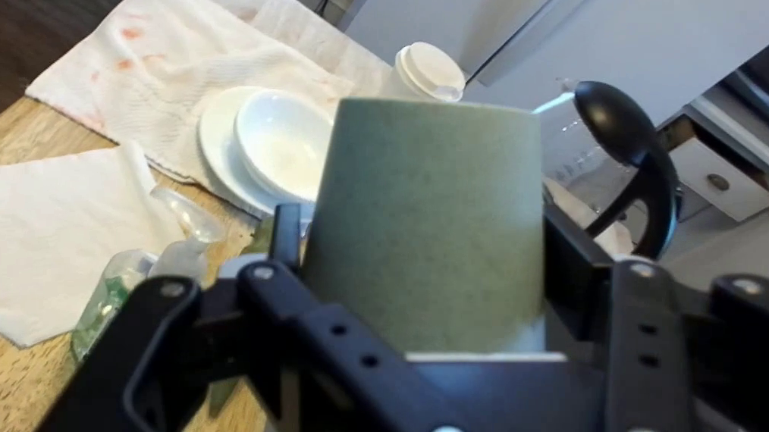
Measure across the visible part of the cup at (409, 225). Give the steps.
Actual size: about 5.7 cm
Edge pixels: (312, 225), (542, 225)
Size in the image = 542 - 312 = 230 px
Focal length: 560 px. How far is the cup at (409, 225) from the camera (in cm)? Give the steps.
Distance = focal length * actual size / size in the image = 560 * 5.7 / 230 = 13.9 cm
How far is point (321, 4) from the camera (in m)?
2.48
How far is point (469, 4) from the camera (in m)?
1.58
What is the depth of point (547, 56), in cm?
159.0
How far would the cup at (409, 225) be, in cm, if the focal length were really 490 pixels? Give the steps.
Distance = focal length * actual size / size in the image = 490 * 5.7 / 230 = 12.1 cm
